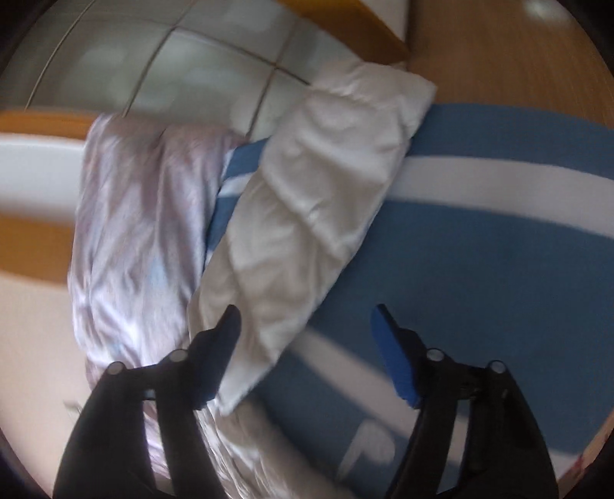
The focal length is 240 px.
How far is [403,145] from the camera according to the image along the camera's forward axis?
0.350ft

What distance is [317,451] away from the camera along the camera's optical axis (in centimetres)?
13.4

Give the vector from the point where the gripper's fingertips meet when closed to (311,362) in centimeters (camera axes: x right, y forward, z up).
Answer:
(0.2, 2.6, -4.4)

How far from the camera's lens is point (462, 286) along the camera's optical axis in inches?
3.38

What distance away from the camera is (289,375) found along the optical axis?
17.3 cm

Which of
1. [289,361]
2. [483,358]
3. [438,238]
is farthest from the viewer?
[289,361]

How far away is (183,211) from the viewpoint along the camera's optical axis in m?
0.365

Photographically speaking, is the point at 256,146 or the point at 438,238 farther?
the point at 256,146

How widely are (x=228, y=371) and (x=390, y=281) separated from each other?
15.4 centimetres

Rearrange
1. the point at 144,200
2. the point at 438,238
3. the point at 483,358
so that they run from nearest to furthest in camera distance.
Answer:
the point at 483,358, the point at 438,238, the point at 144,200

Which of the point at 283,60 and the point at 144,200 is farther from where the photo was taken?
the point at 283,60

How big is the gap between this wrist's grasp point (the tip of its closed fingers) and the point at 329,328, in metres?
0.026

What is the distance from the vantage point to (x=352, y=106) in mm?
118

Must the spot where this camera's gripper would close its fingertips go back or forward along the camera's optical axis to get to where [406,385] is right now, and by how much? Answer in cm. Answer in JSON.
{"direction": "back", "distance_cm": 6.2}

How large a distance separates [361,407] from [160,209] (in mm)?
399

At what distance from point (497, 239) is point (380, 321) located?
6.4 centimetres

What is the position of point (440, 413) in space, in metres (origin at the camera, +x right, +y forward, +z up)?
(0.039, 0.047, -0.047)

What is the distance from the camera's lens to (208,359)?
0.076 metres

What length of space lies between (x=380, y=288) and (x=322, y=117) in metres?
0.111

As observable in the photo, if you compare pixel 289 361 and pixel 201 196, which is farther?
pixel 201 196

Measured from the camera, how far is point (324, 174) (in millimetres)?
139

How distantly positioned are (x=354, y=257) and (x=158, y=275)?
35.8 centimetres

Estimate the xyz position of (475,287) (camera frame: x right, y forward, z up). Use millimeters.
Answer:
(73, 81, -16)

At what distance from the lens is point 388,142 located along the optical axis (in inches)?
4.24

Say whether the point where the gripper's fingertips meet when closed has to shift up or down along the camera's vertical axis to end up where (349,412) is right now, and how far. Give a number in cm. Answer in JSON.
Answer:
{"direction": "down", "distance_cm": 6.5}

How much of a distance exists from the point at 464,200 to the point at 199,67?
0.989 metres

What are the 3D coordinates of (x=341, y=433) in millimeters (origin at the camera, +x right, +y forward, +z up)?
(24, 121, -122)
